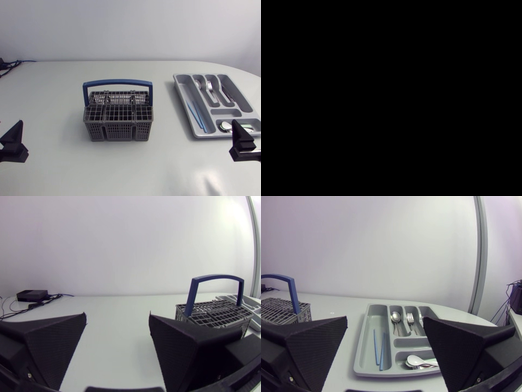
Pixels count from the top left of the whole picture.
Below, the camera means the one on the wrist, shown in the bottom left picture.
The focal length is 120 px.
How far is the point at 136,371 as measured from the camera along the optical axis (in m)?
0.25

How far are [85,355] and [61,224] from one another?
80.0cm

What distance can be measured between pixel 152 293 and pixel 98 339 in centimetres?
54.6

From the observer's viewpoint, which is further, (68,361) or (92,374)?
(92,374)

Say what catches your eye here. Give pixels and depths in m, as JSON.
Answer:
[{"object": "basket", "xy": [216, 321], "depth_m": 0.228}]

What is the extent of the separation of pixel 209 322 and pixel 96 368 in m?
0.28

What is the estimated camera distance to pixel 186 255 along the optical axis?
2.539ft

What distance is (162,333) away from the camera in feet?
0.25

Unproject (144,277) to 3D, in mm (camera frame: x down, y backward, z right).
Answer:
(-104, -795, 91)

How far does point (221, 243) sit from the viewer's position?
0.76 m

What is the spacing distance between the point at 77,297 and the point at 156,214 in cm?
77.0

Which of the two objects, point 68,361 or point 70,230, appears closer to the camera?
point 68,361

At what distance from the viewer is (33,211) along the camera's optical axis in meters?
0.56

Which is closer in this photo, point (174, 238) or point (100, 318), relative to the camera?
point (100, 318)

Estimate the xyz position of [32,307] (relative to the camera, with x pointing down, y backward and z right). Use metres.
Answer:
(0.092, -0.543, -0.557)

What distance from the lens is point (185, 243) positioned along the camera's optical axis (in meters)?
0.75

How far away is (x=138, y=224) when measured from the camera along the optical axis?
0.69 meters

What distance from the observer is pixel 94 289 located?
31.15 inches
